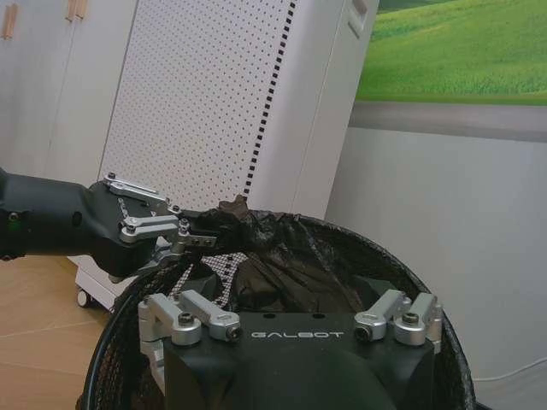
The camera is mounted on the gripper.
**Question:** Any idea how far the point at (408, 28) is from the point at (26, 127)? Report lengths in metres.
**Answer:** 1.474

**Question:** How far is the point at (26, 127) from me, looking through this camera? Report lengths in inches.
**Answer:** 53.6

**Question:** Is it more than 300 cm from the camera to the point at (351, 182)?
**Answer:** No

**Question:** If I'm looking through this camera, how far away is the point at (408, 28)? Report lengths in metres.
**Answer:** 0.973

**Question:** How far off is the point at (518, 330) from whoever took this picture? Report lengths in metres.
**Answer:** 0.756

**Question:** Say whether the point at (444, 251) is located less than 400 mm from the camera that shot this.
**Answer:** No

